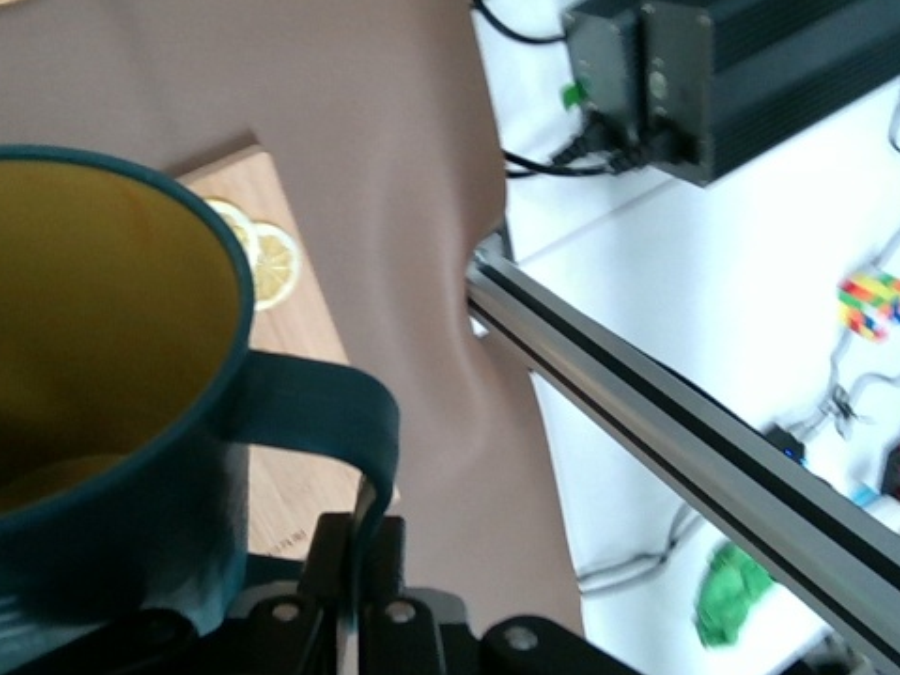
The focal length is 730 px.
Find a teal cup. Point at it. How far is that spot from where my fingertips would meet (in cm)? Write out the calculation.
Where the fingertips would meet: at (360, 584), depth ≈ 16.4 cm
Teal cup: at (34, 386), depth ≈ 16.8 cm
Forward = object depth − fingertip depth = 16.8 − 16.4 = 0.4 cm
Right of the fingertips ≈ -7.6 cm
Down from the fingertips ≈ -4.4 cm
Distance = √(forward² + right² + down²) = √(0.4² + (-7.6)² + (-4.4)²) = 8.8 cm
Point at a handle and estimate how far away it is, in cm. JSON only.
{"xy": [294, 403], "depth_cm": 12.1}
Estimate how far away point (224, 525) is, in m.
0.130
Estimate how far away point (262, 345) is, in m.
0.483
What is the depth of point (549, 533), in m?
0.782
